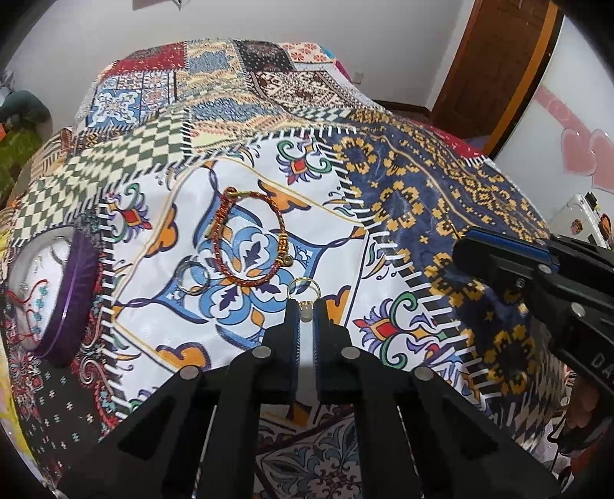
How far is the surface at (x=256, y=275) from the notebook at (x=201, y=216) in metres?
The camera can't see the notebook from here.
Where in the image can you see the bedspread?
(x=238, y=245)
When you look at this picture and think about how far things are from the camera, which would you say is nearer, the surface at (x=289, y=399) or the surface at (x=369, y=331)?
the surface at (x=289, y=399)
